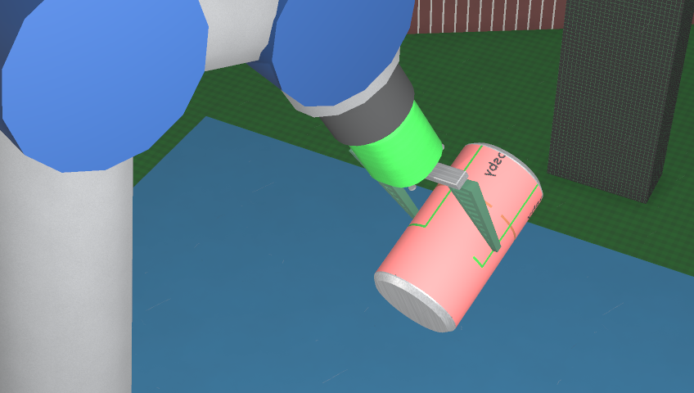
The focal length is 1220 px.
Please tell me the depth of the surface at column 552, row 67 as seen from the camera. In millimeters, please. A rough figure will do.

Approximately 2974 mm.

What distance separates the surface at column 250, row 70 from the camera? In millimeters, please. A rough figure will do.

Approximately 2989 mm.

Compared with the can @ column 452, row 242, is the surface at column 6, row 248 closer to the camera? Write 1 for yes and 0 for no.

1

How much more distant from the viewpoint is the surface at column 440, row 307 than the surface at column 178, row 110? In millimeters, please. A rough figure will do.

Approximately 260 mm.

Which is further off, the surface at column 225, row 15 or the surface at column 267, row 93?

The surface at column 267, row 93.

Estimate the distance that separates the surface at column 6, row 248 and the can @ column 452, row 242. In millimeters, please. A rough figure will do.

Approximately 333 mm.

